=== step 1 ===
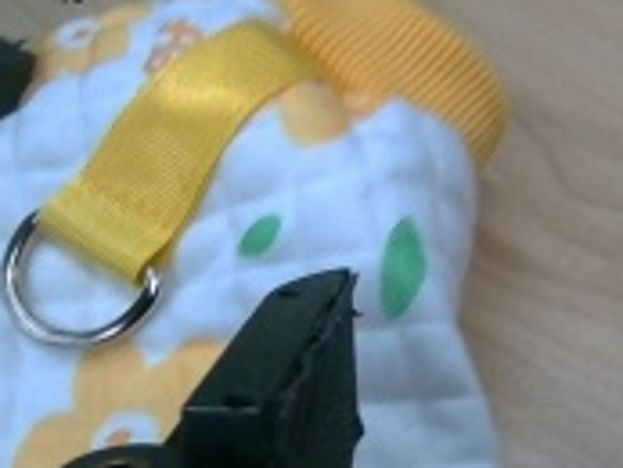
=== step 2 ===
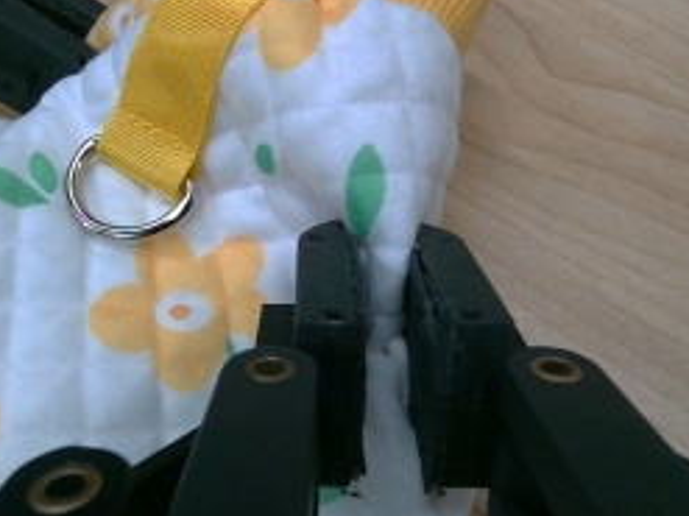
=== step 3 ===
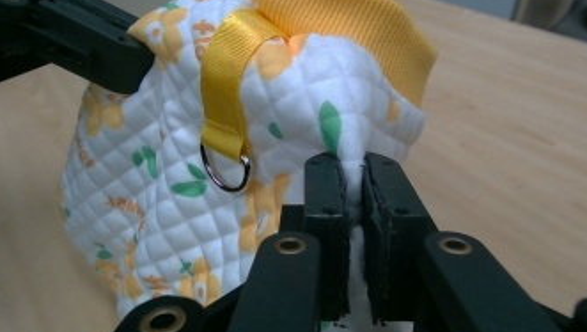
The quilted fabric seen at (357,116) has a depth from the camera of 4 inches.
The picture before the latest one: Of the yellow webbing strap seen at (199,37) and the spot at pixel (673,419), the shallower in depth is the yellow webbing strap seen at (199,37).
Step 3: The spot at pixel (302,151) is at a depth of 5 inches.
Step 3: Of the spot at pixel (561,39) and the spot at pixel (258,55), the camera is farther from the spot at pixel (561,39).
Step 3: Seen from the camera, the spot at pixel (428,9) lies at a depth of 19 inches.
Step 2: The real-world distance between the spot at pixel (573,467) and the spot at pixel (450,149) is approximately 2 inches.
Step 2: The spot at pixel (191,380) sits 3 inches from the camera.
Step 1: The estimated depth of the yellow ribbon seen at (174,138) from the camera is 5 inches.
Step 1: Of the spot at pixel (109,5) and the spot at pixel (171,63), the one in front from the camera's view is the spot at pixel (171,63).
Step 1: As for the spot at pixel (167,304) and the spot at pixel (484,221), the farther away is the spot at pixel (484,221).
